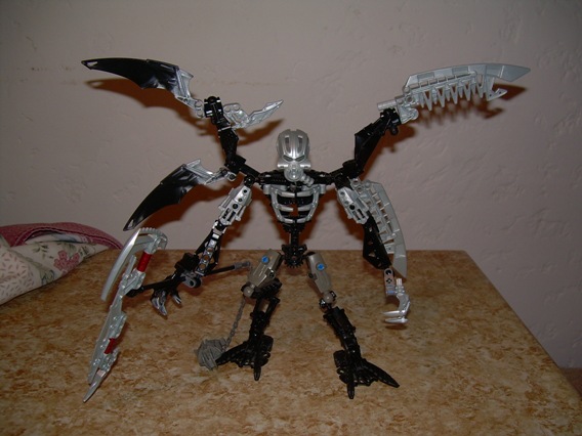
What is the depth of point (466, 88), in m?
0.546
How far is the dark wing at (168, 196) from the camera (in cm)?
55.7
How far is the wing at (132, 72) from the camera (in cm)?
55.0
